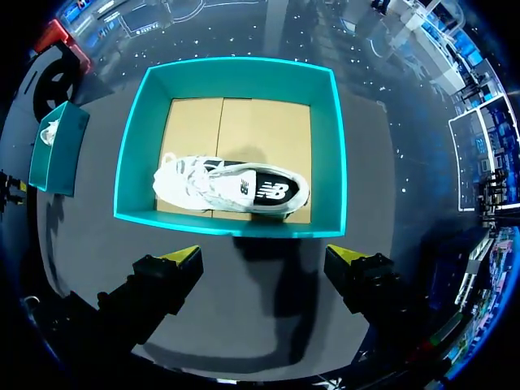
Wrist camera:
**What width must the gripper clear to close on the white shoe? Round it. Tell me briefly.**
It's about 8 centimetres across.

